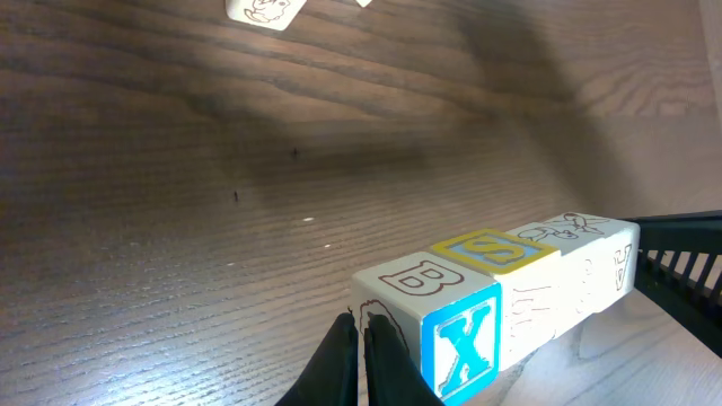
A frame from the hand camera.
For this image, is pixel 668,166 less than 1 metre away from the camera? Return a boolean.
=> true
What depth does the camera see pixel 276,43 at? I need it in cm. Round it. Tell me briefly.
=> Measured from the camera, pixel 276,43 is 19 centimetres away.
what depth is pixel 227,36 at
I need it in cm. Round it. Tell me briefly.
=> The camera is separated from pixel 227,36 by 18 centimetres.
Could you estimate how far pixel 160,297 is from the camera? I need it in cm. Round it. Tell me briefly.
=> From the lens, pixel 160,297 is about 15 centimetres away.
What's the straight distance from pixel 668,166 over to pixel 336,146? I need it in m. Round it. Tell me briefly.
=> Measured in 3D, the distance from pixel 668,166 to pixel 336,146 is 0.50 metres.
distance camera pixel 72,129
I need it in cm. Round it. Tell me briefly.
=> In this image, the depth of pixel 72,129 is roughly 14 centimetres.
